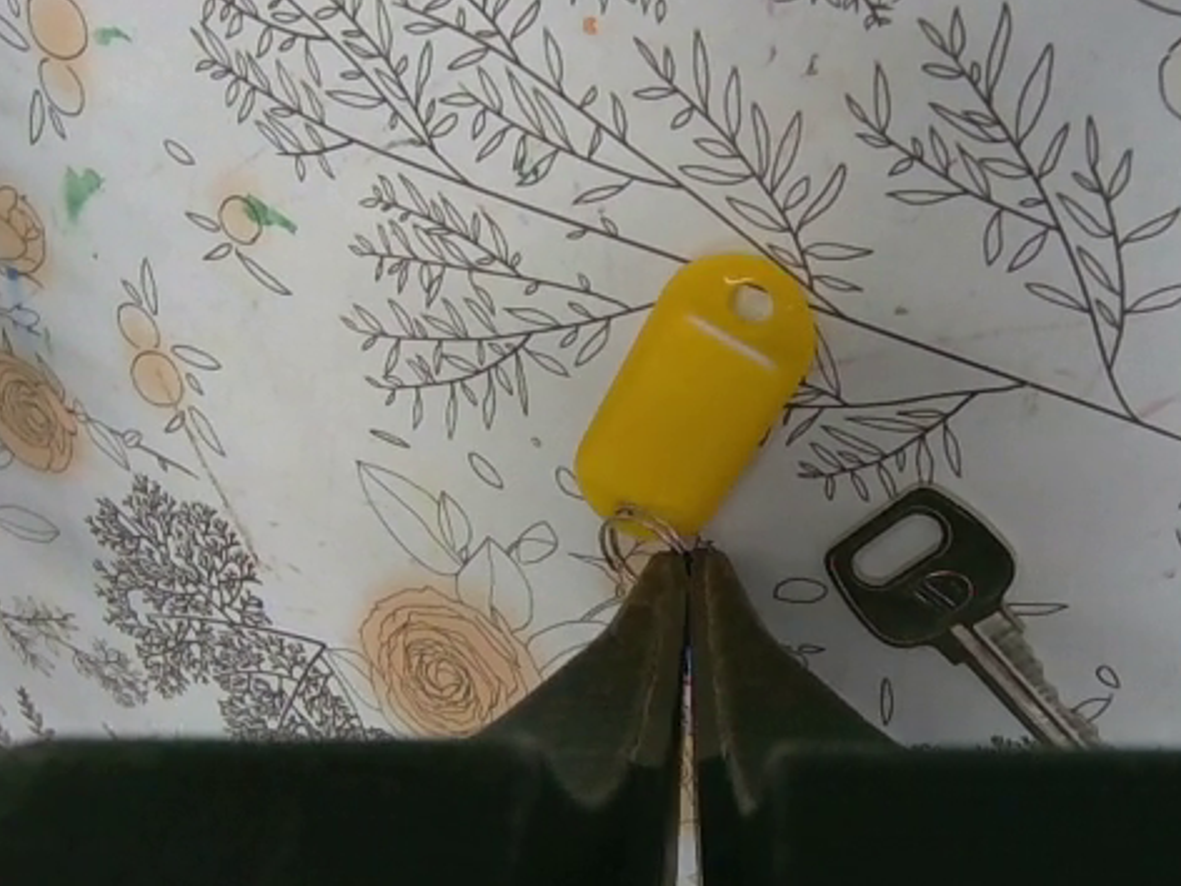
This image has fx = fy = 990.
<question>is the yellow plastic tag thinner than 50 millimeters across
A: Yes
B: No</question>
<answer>A</answer>
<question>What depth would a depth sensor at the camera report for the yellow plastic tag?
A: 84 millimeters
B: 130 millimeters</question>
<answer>B</answer>
